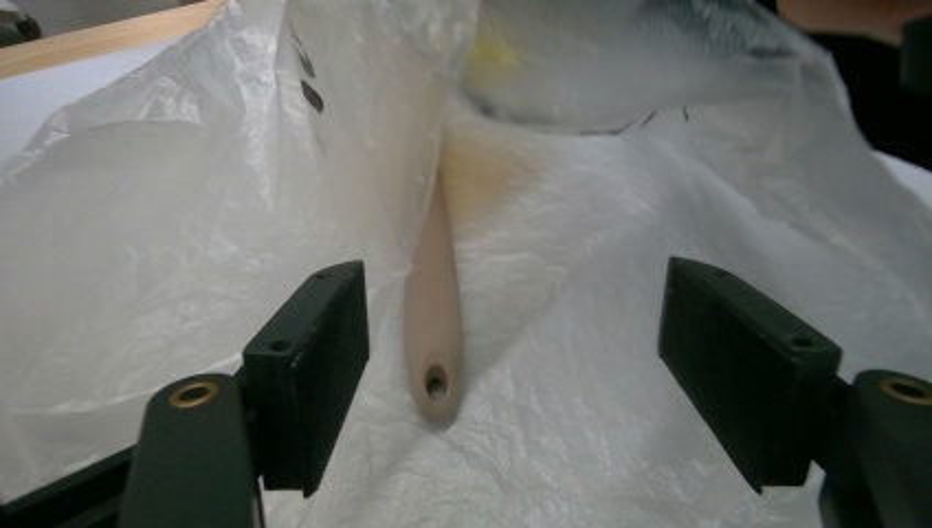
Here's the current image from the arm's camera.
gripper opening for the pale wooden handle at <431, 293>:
21 mm
